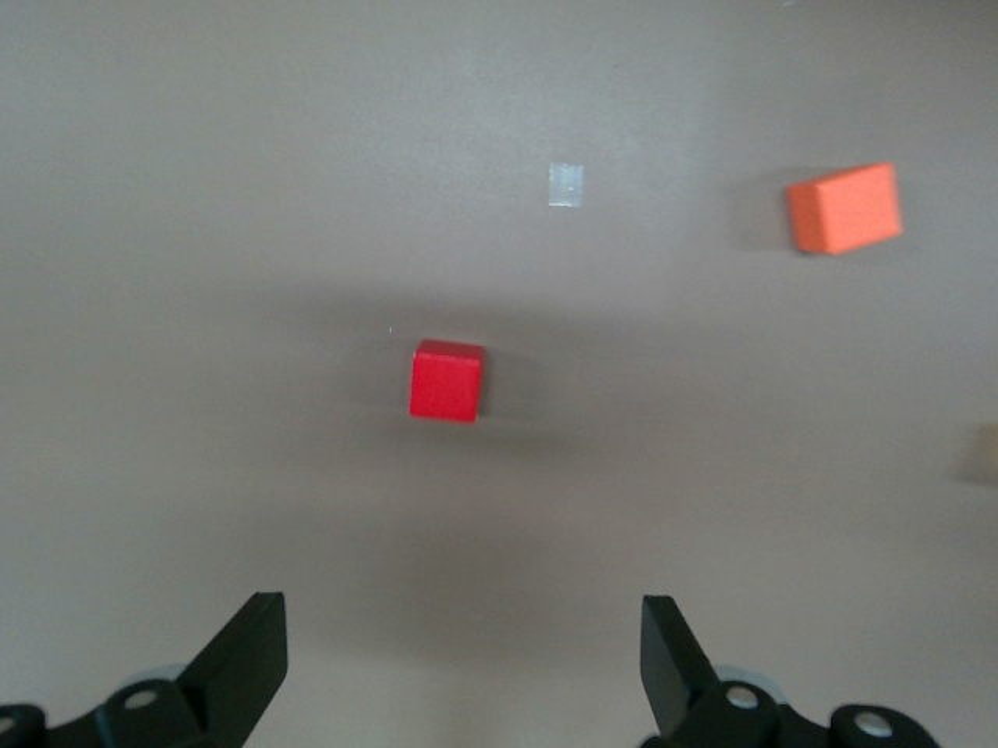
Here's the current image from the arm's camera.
For my lab report, what is the width of the red block located at 445,393? [inches] Digits only.

1.9

